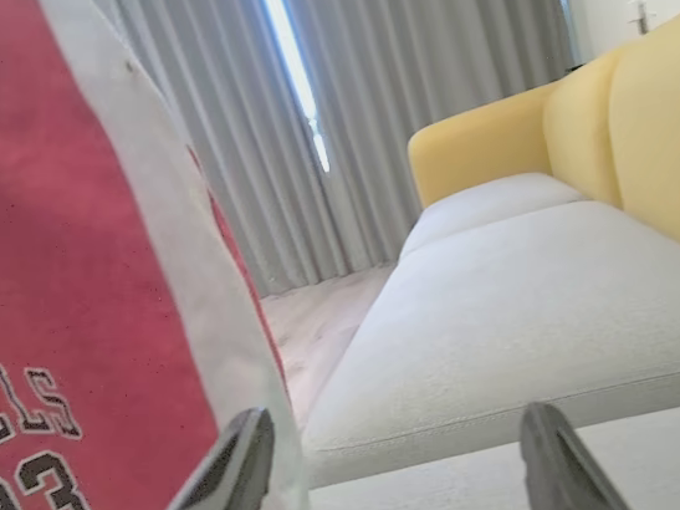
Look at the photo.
<question>Is the surface at (x=121, y=450) in excess of 0.4 m from the lens?</question>
<answer>no</answer>
<question>Out of the surface at (x=349, y=297) and the surface at (x=231, y=113), which is closer in? Reply in plain English.</question>
<answer>The surface at (x=349, y=297) is closest.</answer>
<question>I need to know which is nearer the camera, the surface at (x=195, y=246) or the surface at (x=463, y=266). Reply in plain English.</question>
<answer>The surface at (x=195, y=246), by the look of it.</answer>
<question>From the camera's point of view, is the surface at (x=571, y=56) or the surface at (x=576, y=136) farther away? Reply in plain English.</question>
<answer>The farther one is the surface at (x=571, y=56).</answer>
<question>how far is the surface at (x=576, y=136) from the surface at (x=121, y=450) in real life
Reply in plain English.</question>
<answer>approx 1.86 m</answer>
